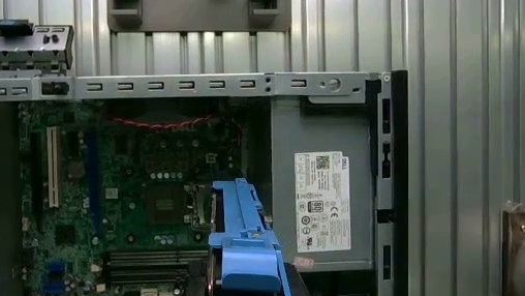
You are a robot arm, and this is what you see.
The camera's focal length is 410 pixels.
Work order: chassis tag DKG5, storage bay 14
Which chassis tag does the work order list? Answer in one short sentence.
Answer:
The work order lists chassis tag DKG5.
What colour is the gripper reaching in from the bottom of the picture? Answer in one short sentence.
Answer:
The gripper is blue.
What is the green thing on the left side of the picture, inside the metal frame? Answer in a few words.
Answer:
A computer motherboard
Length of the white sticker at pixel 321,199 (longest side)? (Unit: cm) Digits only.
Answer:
7.7
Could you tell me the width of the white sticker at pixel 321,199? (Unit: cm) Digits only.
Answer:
4.2
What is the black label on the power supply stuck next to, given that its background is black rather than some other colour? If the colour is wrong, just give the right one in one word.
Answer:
White
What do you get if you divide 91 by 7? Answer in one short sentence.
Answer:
Dividing 91 by 7 gives 13.
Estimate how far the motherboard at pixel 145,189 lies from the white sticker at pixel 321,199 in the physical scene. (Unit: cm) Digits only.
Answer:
20.9
